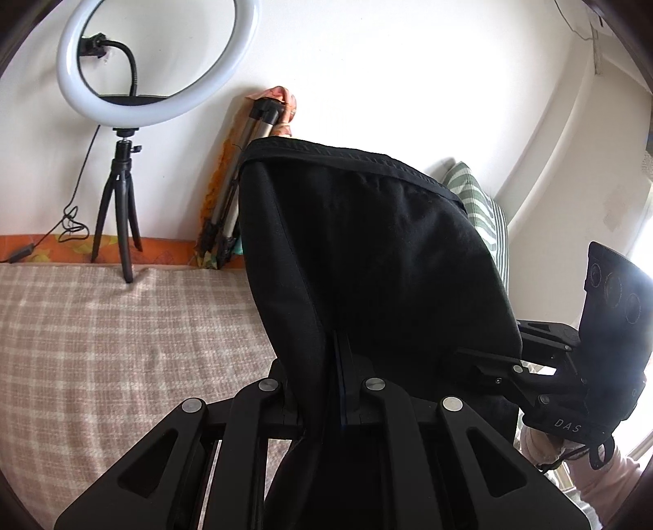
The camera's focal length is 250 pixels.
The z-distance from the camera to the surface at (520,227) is 102.3 centimetres.
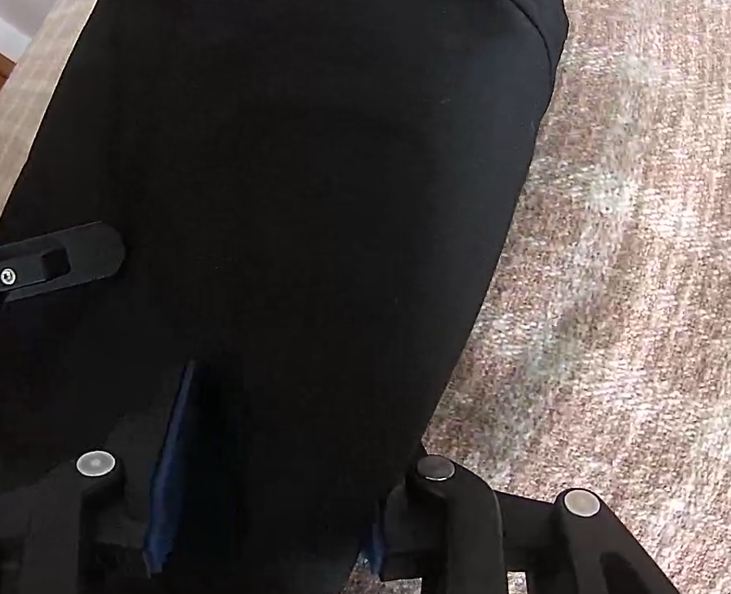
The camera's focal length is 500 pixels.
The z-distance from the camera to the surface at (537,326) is 9.9 centimetres.
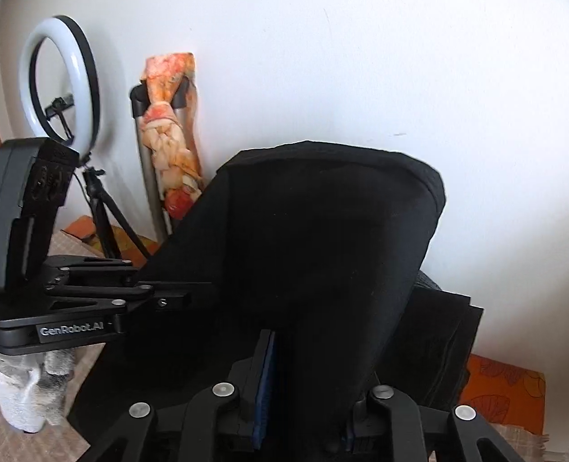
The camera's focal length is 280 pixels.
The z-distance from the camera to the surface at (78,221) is 71.6 centimetres.
